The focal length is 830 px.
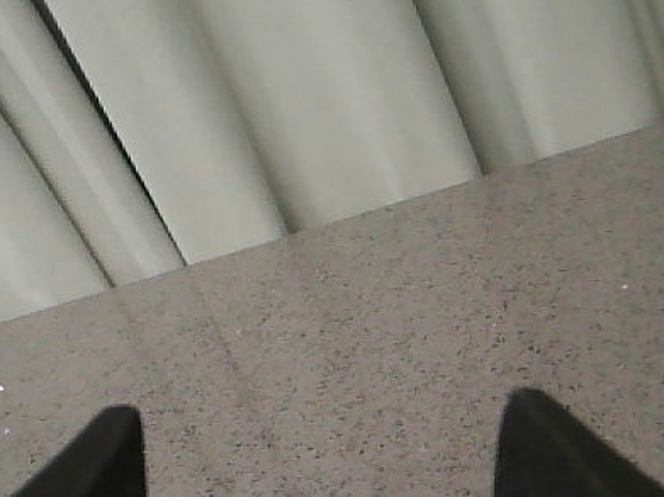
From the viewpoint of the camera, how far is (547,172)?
0.615 meters

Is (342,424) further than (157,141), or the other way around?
(157,141)

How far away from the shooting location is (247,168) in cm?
67.3

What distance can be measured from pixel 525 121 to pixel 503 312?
209 mm

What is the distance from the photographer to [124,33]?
62.2 centimetres

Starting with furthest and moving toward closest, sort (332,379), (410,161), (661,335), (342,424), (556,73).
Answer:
(410,161), (556,73), (332,379), (342,424), (661,335)

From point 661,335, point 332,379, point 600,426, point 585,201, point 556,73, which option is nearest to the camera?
point 600,426

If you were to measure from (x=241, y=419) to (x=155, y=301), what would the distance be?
0.721 ft

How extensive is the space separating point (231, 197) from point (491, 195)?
0.210 m

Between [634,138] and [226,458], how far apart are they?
0.371 m

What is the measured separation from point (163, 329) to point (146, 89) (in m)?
0.186

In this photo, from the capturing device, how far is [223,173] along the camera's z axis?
670 millimetres

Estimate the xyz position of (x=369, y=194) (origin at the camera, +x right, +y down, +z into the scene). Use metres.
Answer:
(0.030, -0.044, 0.676)

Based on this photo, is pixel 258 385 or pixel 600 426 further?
pixel 258 385

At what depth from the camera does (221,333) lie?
59.0 cm

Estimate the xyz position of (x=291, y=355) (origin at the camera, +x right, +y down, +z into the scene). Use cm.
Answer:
(-2.6, 6.8, 53.1)

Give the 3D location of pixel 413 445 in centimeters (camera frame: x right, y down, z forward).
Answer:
(4.0, 9.8, 41.6)

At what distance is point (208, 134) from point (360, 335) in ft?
0.754

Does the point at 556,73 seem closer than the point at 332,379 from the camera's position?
No

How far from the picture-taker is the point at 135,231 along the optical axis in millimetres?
702

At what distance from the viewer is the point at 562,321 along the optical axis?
455 millimetres

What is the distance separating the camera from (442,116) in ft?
2.063

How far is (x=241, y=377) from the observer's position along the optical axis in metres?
0.531
